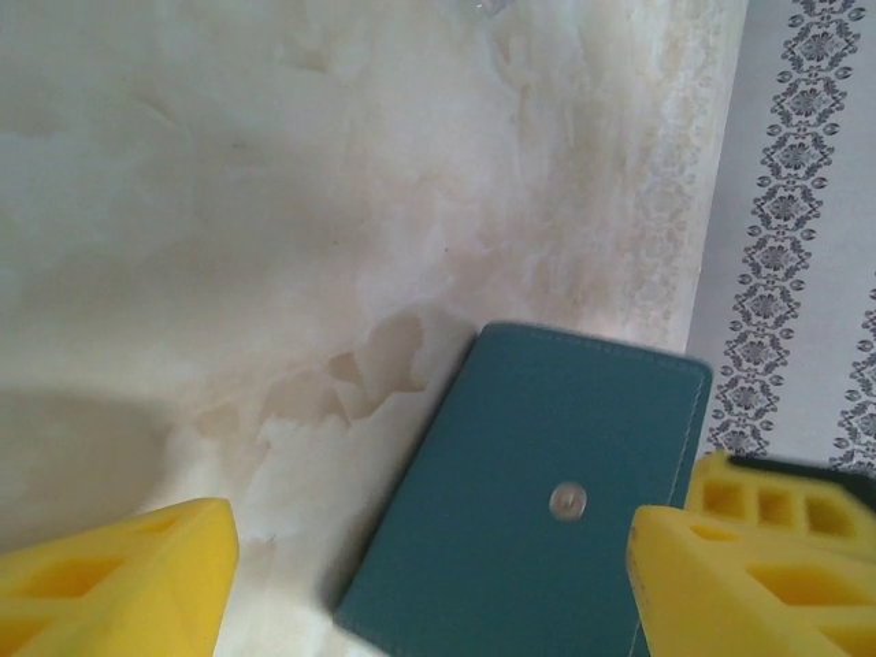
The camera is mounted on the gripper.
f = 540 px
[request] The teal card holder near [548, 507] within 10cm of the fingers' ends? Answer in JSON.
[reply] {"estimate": true}
